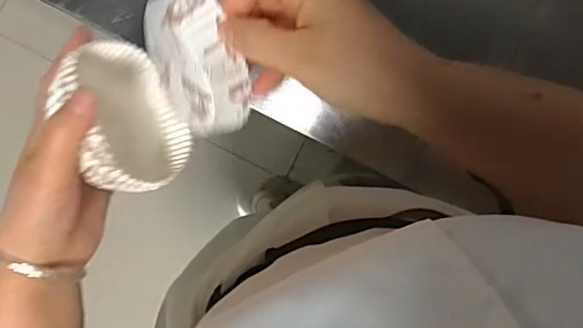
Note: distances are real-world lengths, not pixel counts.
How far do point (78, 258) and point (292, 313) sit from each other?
0.208 m

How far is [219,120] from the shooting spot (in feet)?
1.132

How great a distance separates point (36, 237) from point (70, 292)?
0.166 feet

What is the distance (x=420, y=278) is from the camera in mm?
226

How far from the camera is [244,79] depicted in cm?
33.9

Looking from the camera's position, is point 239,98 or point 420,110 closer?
point 420,110

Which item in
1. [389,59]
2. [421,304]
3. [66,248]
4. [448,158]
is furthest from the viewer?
[66,248]

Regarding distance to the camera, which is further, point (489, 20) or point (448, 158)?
point (489, 20)

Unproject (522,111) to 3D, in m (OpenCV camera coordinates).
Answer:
(0.125, -0.028, 0.294)

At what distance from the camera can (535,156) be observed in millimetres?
309

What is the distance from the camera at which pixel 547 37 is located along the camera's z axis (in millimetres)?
579

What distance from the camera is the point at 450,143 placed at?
1.039 feet

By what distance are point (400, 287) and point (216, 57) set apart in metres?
0.171

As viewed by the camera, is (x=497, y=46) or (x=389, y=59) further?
(x=497, y=46)

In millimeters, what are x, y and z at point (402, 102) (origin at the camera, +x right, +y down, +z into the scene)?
(59, -33, 289)

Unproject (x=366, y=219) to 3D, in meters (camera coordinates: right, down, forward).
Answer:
(0.055, 0.039, 0.402)

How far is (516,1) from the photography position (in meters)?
0.570

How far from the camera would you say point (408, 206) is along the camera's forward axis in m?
0.420

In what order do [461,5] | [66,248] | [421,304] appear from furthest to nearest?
[461,5] → [66,248] → [421,304]

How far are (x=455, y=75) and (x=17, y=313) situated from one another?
29.4 centimetres

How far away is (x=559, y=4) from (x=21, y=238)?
1.785ft

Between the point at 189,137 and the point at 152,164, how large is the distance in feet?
0.123

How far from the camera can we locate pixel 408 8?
56.5 cm
